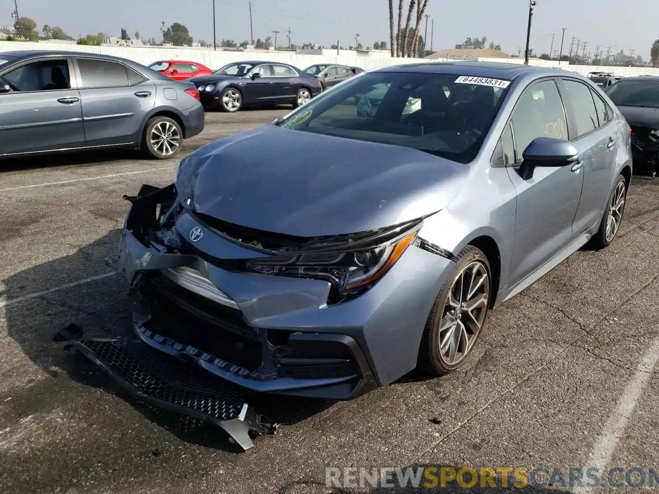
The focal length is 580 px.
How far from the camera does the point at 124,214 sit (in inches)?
242

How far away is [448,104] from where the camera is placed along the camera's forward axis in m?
3.86

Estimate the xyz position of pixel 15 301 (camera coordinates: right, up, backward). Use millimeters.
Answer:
(-2162, -376, -4029)

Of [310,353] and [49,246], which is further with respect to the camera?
[49,246]

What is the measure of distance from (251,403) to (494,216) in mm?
1678

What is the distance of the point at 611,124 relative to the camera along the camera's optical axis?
207 inches

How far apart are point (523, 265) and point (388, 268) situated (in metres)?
1.49

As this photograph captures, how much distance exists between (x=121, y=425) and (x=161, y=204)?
1.48m

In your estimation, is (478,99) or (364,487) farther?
(478,99)

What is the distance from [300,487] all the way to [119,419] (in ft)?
3.20

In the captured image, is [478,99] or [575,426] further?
[478,99]

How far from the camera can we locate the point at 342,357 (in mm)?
2619

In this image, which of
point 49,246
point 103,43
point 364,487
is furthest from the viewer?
point 103,43

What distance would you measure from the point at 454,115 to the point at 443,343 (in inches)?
60.3

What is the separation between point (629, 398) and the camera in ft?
10.6

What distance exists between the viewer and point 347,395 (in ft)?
8.79

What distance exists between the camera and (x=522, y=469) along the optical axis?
8.66ft

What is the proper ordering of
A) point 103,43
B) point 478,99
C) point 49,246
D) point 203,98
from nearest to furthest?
point 478,99, point 49,246, point 203,98, point 103,43

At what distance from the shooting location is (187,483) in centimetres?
246

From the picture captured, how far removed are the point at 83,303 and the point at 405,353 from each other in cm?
235

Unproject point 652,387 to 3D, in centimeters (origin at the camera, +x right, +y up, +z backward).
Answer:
(187, -81, -336)

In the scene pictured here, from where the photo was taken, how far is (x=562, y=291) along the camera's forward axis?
15.3ft

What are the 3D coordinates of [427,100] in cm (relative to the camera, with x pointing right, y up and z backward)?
(67, 100, -396)
